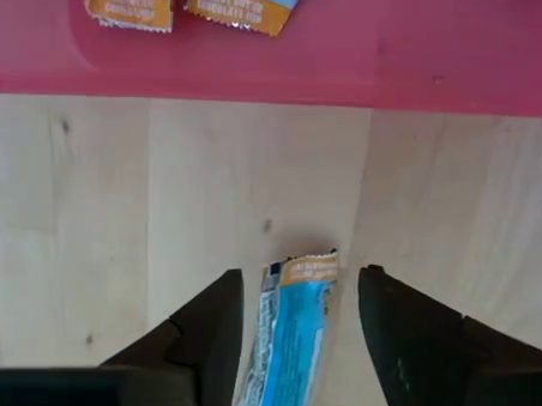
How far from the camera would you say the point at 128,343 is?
0.200 m.
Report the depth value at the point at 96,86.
0.164 m.
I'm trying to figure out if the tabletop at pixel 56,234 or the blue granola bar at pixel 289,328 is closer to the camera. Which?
The blue granola bar.
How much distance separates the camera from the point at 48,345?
0.207 m.
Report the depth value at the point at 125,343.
0.201 m.
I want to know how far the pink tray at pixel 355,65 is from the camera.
0.150 m.
